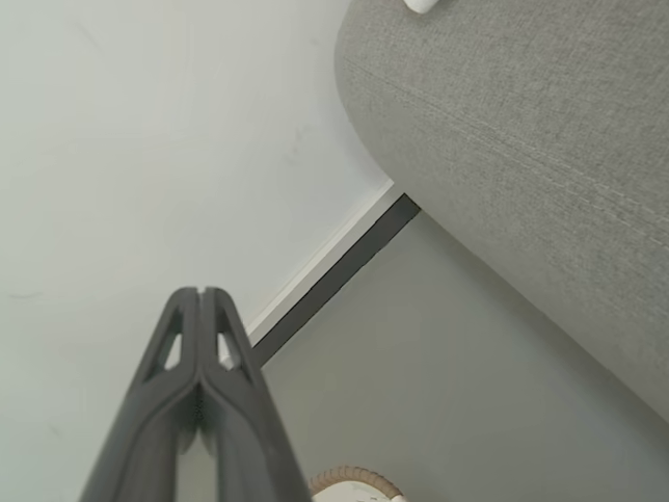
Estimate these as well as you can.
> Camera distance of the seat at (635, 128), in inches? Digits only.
8.4
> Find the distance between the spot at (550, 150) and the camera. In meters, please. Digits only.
0.246
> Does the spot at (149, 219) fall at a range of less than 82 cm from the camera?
yes
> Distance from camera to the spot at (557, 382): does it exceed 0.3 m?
yes
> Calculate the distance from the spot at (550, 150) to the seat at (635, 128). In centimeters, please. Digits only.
3.6
